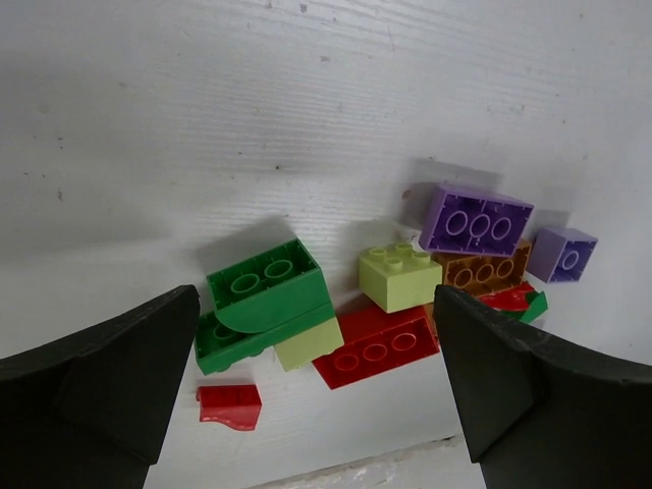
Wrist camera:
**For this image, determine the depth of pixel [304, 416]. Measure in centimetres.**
25.2 centimetres

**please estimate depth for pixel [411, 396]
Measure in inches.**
11.2 inches

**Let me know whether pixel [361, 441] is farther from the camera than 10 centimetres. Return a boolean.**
true

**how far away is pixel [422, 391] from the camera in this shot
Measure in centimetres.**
28.8 centimetres

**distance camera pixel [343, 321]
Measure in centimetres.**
21.5 centimetres

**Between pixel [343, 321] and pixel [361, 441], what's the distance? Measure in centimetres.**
12.4 centimetres

